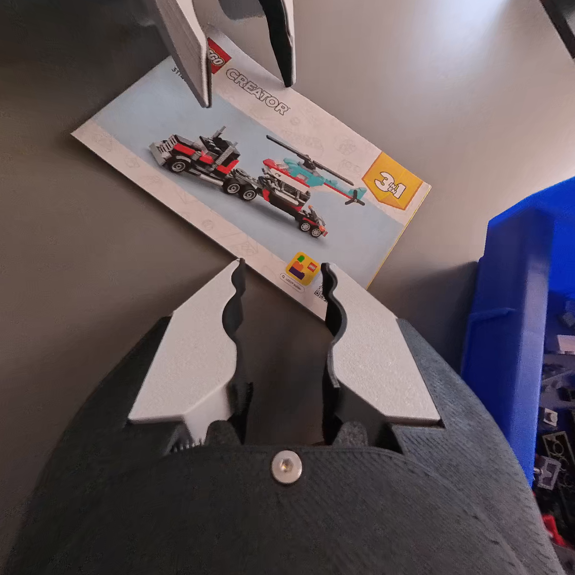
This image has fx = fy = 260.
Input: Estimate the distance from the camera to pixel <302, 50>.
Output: 19.9cm
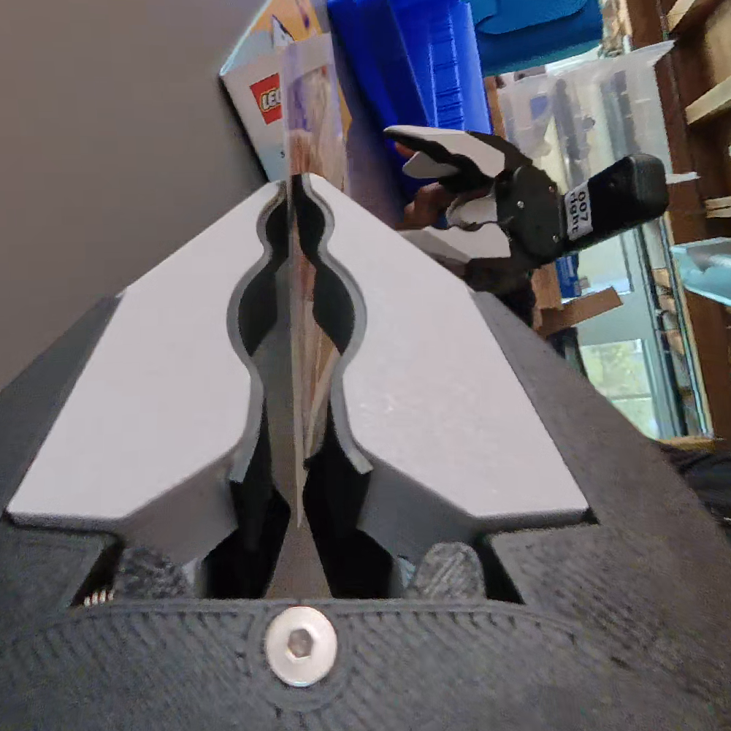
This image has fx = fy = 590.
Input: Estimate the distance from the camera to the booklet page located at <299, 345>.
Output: 15.4cm
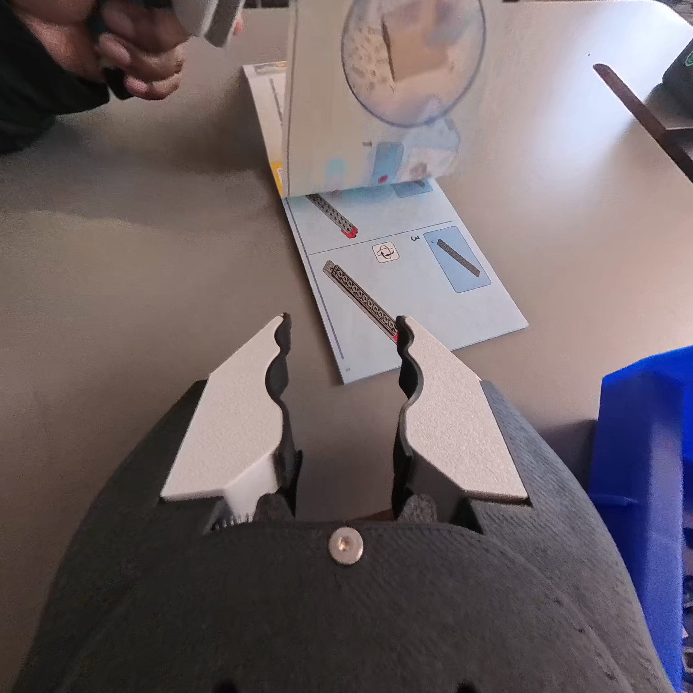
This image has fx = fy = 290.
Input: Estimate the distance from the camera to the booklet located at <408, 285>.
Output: 19.9cm
